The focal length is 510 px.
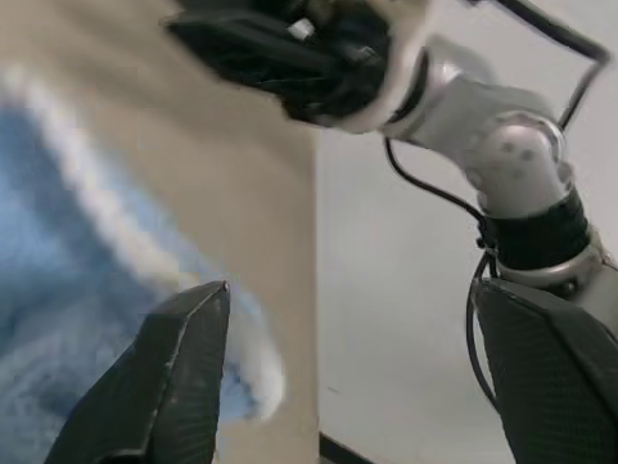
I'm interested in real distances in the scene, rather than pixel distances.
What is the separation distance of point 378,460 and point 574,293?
2.704 ft

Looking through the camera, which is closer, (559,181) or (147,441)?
(147,441)

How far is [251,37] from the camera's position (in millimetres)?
204

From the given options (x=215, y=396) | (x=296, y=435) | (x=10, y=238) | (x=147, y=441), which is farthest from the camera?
(x=296, y=435)

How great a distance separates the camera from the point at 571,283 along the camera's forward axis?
0.31 metres

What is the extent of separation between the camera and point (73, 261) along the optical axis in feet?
0.58

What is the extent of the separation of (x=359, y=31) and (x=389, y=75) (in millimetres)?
25

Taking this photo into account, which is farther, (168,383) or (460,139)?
(460,139)

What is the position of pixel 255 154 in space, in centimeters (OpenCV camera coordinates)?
(-4.0, -5.8, 38.3)

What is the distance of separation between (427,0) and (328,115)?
6.9 centimetres

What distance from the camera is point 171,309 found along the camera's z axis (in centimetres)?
8.2

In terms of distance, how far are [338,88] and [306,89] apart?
1.5 cm

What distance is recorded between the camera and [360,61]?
0.23 m

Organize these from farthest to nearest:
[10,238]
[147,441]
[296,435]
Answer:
[296,435], [10,238], [147,441]

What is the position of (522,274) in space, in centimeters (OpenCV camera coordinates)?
(13.3, 2.7, 31.6)

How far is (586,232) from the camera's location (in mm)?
305

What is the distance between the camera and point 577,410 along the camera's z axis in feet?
0.22

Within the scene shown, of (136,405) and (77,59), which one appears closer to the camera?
(136,405)

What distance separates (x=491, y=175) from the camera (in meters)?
0.29

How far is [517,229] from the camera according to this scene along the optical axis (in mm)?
307

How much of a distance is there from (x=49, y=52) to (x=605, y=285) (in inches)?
13.52

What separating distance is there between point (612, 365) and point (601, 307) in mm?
279

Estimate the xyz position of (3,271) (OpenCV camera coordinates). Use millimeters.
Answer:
(-96, 12, 156)
